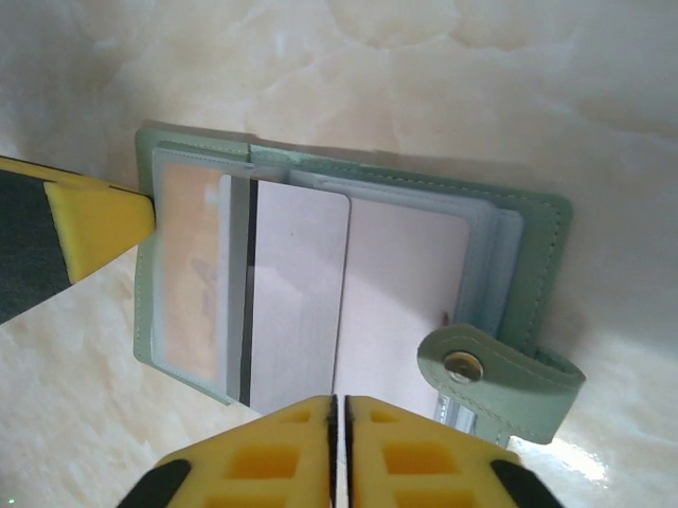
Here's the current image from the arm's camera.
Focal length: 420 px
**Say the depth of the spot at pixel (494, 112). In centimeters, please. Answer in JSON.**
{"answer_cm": 10.8}

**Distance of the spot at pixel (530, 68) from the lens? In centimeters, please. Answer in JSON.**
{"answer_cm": 10.2}

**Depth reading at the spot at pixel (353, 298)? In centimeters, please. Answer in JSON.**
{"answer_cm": 13.8}

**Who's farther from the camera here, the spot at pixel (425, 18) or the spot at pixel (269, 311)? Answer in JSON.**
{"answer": "spot at pixel (269, 311)"}

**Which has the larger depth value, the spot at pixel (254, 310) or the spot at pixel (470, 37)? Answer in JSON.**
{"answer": "spot at pixel (254, 310)"}

